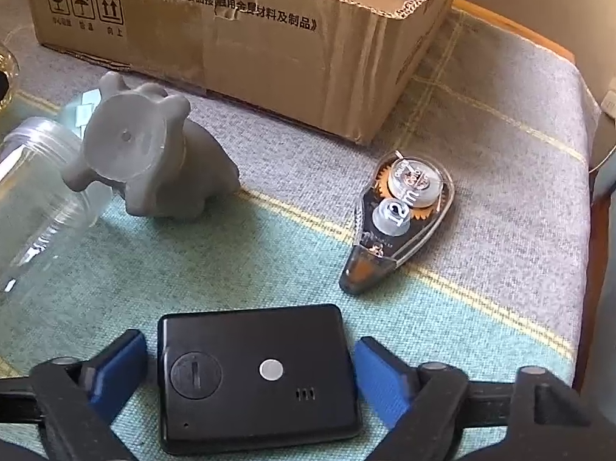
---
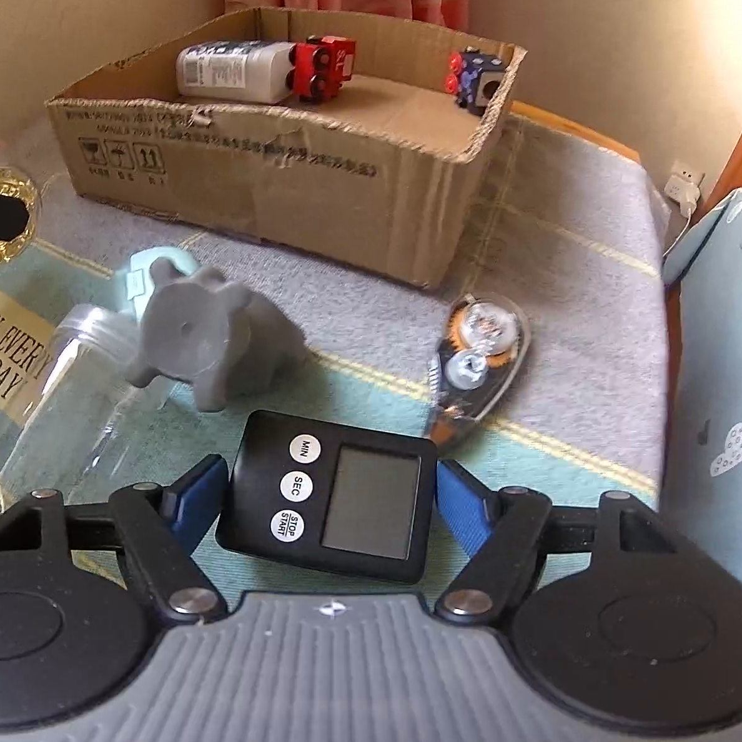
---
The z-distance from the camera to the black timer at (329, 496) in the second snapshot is 0.130 metres.
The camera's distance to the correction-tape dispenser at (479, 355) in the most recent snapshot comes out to 0.192 metres.
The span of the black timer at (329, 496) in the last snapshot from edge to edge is 0.060 metres.
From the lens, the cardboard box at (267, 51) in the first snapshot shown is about 0.203 metres away.
